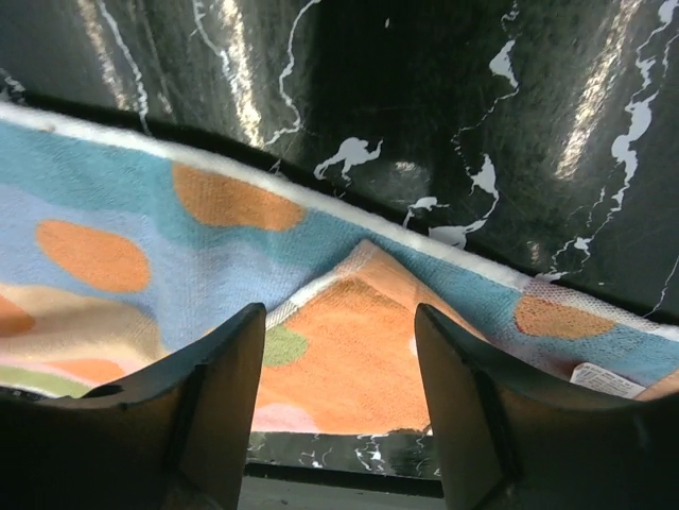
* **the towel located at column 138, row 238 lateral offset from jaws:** 0.077 metres left
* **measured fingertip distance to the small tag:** 0.133 metres
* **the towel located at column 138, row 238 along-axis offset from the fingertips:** 0.027 metres
